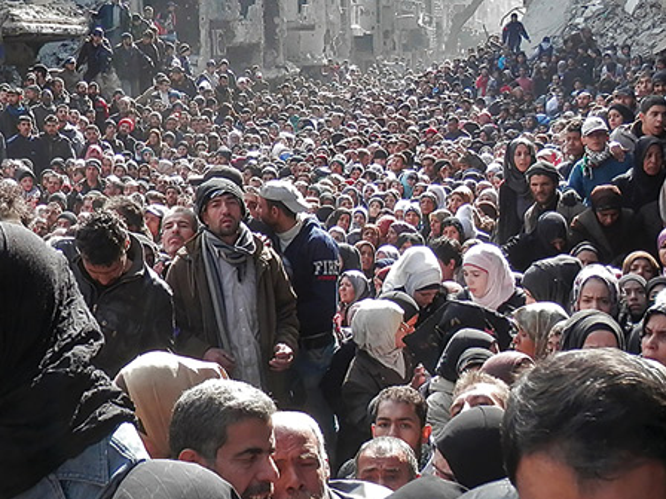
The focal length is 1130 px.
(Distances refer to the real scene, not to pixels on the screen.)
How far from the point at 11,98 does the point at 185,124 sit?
13.4 feet

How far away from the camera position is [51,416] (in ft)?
6.88

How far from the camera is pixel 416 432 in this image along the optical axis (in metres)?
4.32

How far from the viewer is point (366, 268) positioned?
901 cm

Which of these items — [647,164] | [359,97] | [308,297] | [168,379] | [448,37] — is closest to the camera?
[168,379]

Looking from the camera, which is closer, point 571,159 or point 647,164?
point 647,164

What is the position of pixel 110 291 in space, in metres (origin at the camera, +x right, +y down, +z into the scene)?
(-0.93, 0.17, 4.78)

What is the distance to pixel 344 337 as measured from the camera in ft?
21.3

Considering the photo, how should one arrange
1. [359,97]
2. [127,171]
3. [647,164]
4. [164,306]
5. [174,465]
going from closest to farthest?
[174,465], [164,306], [647,164], [127,171], [359,97]

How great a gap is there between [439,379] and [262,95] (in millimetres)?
25250

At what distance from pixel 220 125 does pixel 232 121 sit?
0.97 metres

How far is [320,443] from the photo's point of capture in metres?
3.25

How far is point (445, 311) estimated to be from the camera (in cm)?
613

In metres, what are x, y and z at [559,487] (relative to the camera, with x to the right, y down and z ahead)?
(0.35, 0.37, 1.78)

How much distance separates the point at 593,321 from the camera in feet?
15.1

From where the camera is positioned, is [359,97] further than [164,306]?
Yes

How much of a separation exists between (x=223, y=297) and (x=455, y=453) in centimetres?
258

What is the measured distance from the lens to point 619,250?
7.76 meters

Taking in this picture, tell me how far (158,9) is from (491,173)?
22419 mm

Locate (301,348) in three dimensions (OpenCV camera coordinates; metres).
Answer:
(-0.17, 0.52, 6.11)

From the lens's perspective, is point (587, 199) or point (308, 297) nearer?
point (308, 297)

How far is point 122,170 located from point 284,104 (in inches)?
506

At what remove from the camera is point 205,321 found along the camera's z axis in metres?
5.53
